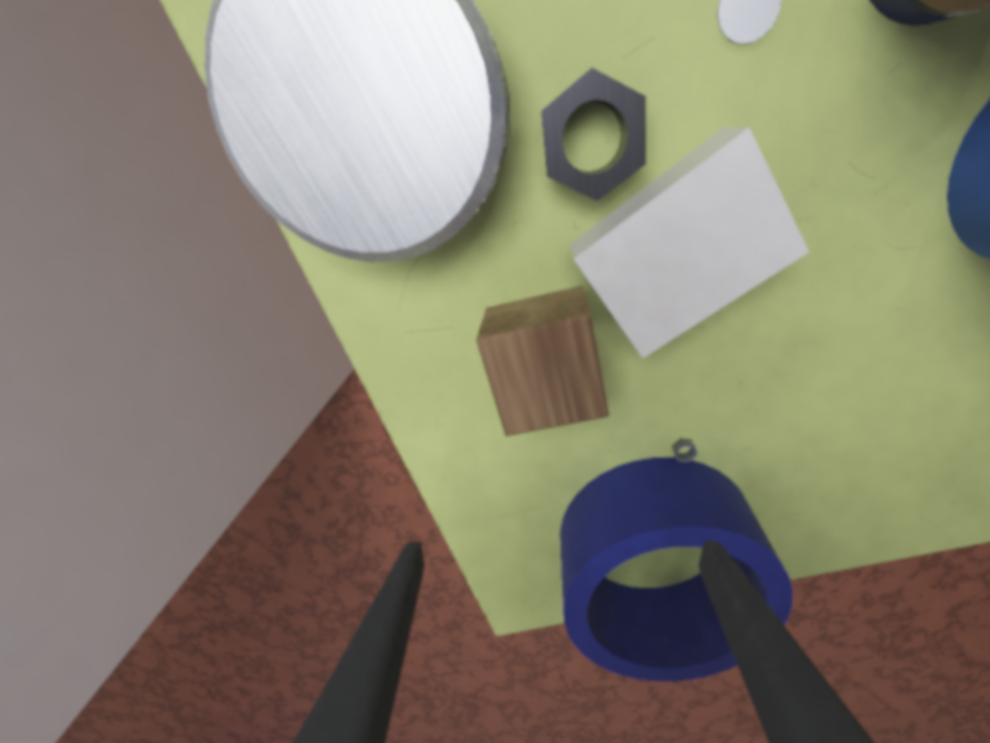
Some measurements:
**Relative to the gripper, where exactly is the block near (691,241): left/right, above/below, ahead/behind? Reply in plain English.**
About 45 millimetres to the right, 63 millimetres up and 76 millimetres forward.

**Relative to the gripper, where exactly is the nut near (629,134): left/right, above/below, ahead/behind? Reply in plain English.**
About 23 millimetres to the right, 93 millimetres up and 85 millimetres forward.

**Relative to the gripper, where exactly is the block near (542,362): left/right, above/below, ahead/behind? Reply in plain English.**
About 3 millimetres to the left, 26 millimetres up and 63 millimetres forward.

